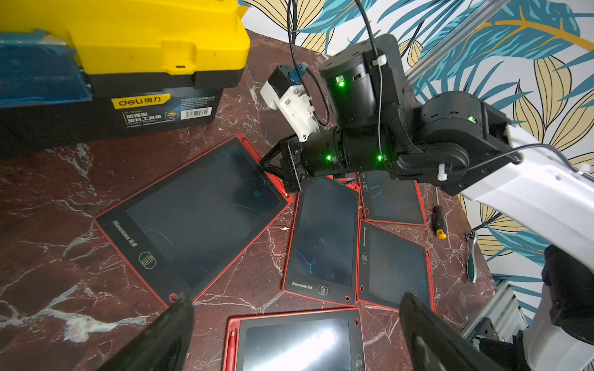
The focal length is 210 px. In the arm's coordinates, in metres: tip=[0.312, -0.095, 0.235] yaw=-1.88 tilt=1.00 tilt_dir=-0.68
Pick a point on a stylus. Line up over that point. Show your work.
Stylus: pixel (232, 336)
Where the gripper would land: (212, 292)
Offset right in the picture ≈ 0.029 m
Offset up in the picture ≈ -0.047 m
Picture right, in the arm's axes = (cos(yaw), sin(yaw)) = (cos(-1.88), sin(-1.88)) = (-0.304, -0.953)
Picture up, in the arm's axes = (-sin(yaw), cos(yaw)) = (0.953, -0.304)
Move = offset right · picture right + offset up · picture up = 0.029 · (-0.304, -0.953) + (-0.047) · (0.953, -0.304) = (-0.054, -0.013) m
New position = tip + move = (0.312, -0.095) + (-0.054, -0.013) = (0.258, -0.108) m
Distance to move = √((-0.054)² + (-0.013)²) = 0.056 m
Lined up already (within 0.02 m)? 0.056 ≥ 0.02, so no
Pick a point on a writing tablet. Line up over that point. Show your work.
Writing tablet: pixel (180, 229)
Where the gripper would land: (212, 292)
Offset right in the picture ≈ -0.052 m
Offset up in the picture ≈ 0.068 m
Picture right, in the arm's axes = (cos(yaw), sin(yaw)) = (cos(-1.88), sin(-1.88)) = (-0.304, -0.953)
Picture up, in the arm's axes = (-sin(yaw), cos(yaw)) = (0.953, -0.304)
Move = offset right · picture right + offset up · picture up = -0.052 · (-0.304, -0.953) + 0.068 · (0.953, -0.304) = (0.081, 0.029) m
New position = tip + move = (0.312, -0.095) + (0.081, 0.029) = (0.393, -0.066) m
Distance to move = √(0.081² + 0.029²) = 0.086 m
Lined up already (within 0.02 m)? 0.086 ≥ 0.02, so no
